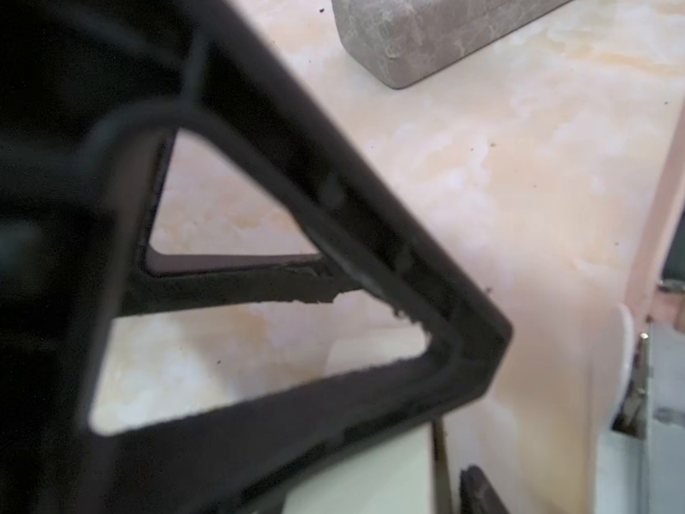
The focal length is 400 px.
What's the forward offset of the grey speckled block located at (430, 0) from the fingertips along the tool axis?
About 0.146 meters along the axis.
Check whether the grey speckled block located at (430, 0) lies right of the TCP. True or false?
True.
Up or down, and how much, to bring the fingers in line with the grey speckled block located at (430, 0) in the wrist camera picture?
Shift 0.107 meters up to line up.
